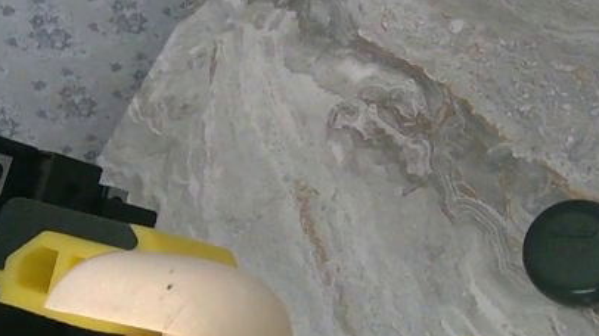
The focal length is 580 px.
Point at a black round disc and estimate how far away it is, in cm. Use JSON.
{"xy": [580, 246], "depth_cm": 25.4}
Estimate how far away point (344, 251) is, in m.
0.367
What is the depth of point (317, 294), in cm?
36.9
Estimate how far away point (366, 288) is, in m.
0.346
